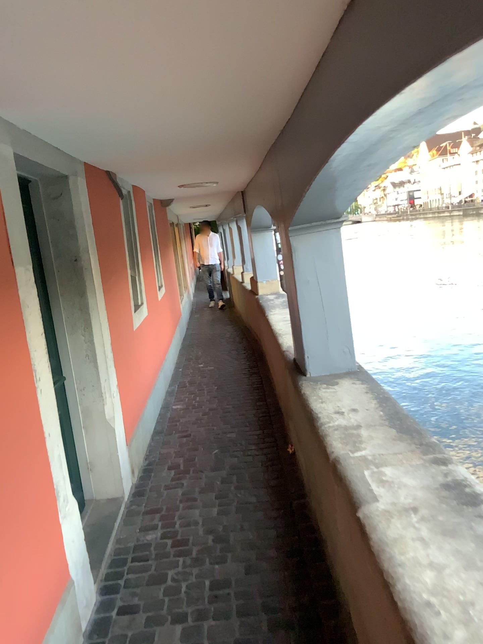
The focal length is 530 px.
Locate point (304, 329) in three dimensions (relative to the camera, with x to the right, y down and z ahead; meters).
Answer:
(0.36, 0.08, 3.01)

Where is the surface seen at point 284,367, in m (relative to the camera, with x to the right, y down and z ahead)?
(0.30, 0.36, 3.67)

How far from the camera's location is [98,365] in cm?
306

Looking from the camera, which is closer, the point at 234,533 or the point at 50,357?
the point at 50,357

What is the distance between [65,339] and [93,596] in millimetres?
1325

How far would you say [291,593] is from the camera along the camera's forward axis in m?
2.19

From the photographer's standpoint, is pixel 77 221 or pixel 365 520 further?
pixel 77 221

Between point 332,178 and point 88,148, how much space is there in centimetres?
128

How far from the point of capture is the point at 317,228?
9.64 feet

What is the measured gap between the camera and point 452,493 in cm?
164

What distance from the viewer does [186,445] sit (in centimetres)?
397

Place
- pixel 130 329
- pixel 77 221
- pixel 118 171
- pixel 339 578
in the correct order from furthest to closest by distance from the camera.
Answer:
pixel 130 329
pixel 118 171
pixel 77 221
pixel 339 578

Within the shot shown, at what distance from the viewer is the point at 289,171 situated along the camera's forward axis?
2492mm

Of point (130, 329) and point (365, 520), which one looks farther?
point (130, 329)

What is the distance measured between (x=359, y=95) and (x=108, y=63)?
667 mm

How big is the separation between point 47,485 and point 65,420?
380 mm

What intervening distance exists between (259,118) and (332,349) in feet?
4.43

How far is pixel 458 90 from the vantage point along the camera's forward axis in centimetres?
101

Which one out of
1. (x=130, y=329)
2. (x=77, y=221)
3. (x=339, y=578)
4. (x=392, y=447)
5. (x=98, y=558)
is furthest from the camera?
(x=130, y=329)

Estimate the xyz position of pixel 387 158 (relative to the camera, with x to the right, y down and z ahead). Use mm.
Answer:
(482, -513, 1751)

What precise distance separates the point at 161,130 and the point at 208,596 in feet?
6.56

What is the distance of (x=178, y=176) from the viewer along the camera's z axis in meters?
4.20

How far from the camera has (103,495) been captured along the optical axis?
3.12 metres
